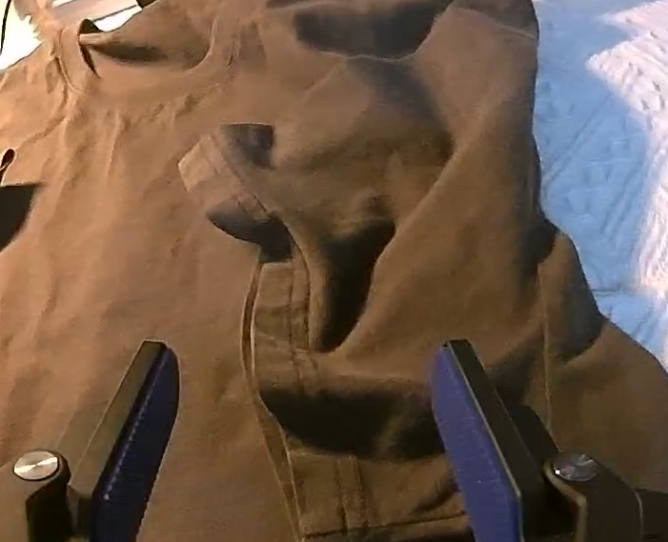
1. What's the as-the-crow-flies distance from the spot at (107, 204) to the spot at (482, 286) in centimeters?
17.5
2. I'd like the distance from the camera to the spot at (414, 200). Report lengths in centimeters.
21.6
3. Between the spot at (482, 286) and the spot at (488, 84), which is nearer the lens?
spot at (482, 286)
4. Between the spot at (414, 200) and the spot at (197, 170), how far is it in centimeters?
8.7
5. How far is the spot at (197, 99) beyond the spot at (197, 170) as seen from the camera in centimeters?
6.4
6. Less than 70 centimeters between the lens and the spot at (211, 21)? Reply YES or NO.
YES
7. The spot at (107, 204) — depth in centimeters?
25.8
